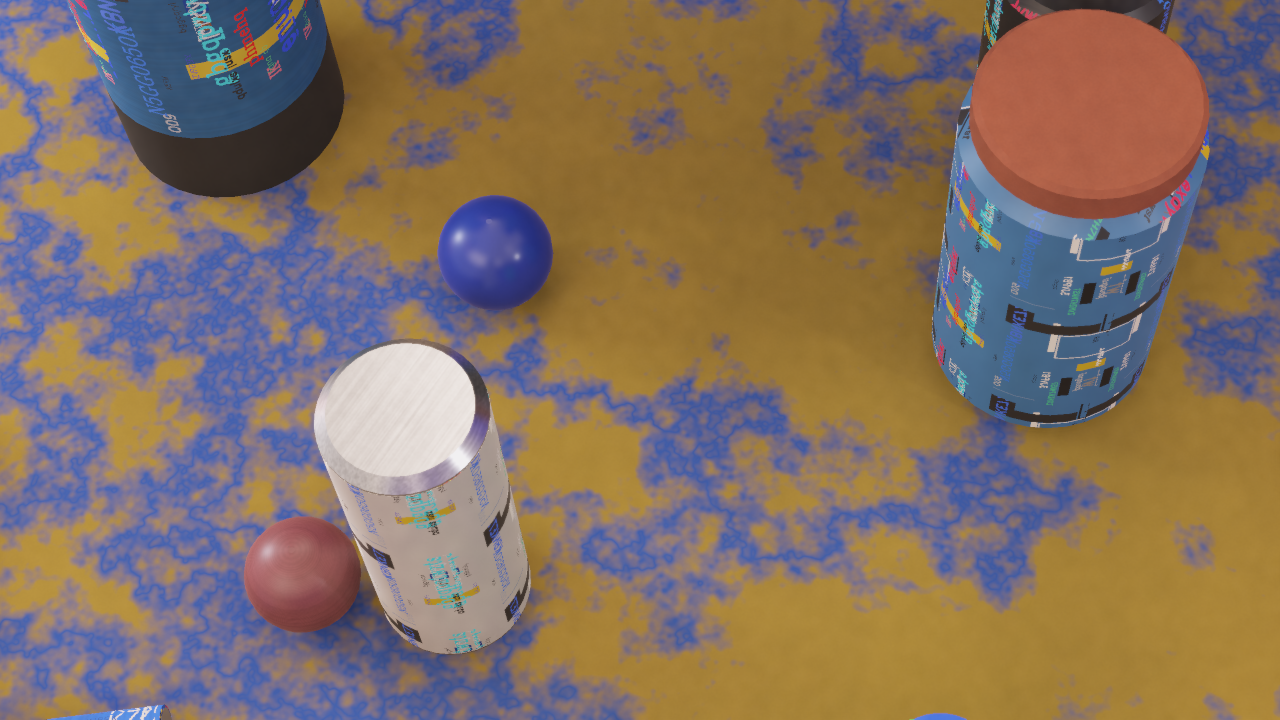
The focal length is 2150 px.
Find the distance between the jar at (1066, 214) and the camera. No need to be exact. Write numbers in words. Sixty-six centimetres.
Is the distance from the camera to the can at (426, 493) greater than the distance to the ball at (495, 252)? No.
Say the depth of the spot at (991, 302). No need to be exact. Write numbers in words. Seventy-one centimetres.
Looking at this photo, what's the depth of the spot at (169, 38)? No need to be exact. Write numbers in words. Seventy-six centimetres.
Distance from the jar at (1066, 214) to the can at (426, 493)? No need to be exact. Write numbers in words. Twenty-one centimetres.
Please tell me the depth of the spot at (339, 102) as seen from the camera. No need to be exact. Write numbers in words. Eighty-five centimetres.
